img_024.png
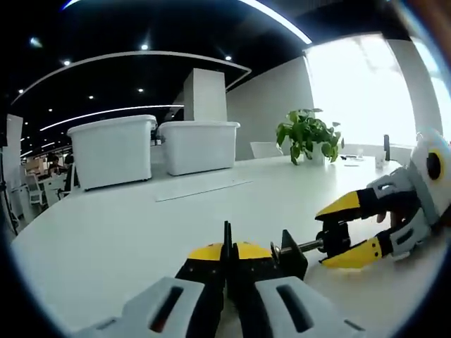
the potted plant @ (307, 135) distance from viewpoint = 677 mm
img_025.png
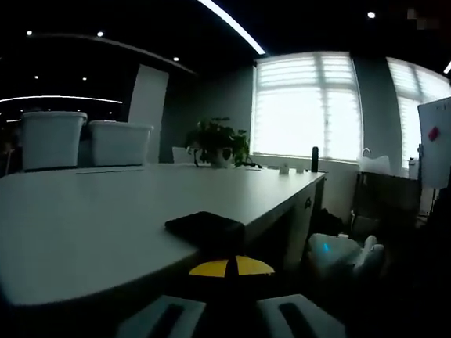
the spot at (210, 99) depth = 3166 mm
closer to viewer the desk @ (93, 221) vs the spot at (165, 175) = the desk @ (93, 221)
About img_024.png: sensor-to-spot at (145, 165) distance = 553 mm
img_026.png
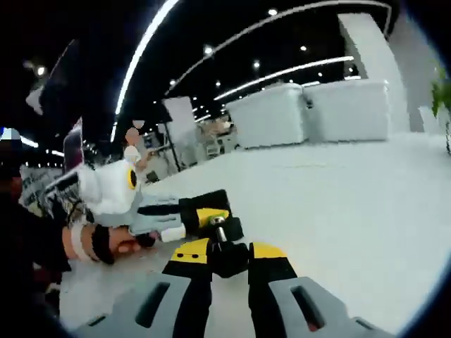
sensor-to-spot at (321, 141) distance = 624 mm
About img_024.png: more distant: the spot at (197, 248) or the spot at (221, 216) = the spot at (221, 216)
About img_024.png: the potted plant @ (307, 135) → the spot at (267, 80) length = 2903 mm
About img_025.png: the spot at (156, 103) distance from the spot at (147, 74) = 643 mm
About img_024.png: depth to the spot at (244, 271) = 66 mm
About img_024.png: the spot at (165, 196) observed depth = 362 mm
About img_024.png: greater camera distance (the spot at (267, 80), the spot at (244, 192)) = the spot at (267, 80)
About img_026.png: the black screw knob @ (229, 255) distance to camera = 94 mm
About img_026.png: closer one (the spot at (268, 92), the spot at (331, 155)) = the spot at (331, 155)
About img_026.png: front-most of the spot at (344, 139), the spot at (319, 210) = the spot at (319, 210)
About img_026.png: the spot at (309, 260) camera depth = 116 mm
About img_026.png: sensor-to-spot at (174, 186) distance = 488 mm
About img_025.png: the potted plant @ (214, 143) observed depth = 988 mm
